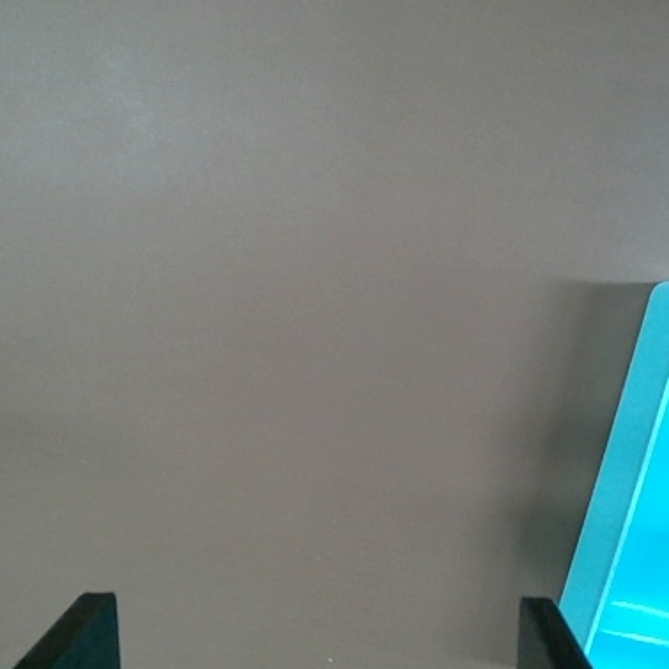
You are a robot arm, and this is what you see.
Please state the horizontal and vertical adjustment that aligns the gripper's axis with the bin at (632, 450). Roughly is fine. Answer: Right by 197 millimeters, then down by 37 millimeters.
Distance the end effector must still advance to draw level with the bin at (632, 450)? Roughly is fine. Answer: Approximately 309 millimeters.
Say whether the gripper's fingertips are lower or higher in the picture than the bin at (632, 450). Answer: Lower.
